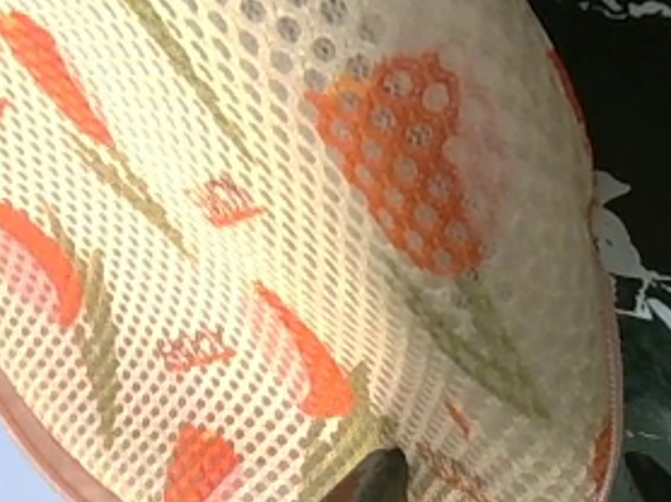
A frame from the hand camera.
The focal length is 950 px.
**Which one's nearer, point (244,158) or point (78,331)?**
Point (244,158)

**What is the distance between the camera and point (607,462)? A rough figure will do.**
0.12 meters

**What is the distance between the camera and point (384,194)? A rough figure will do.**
0.11 meters

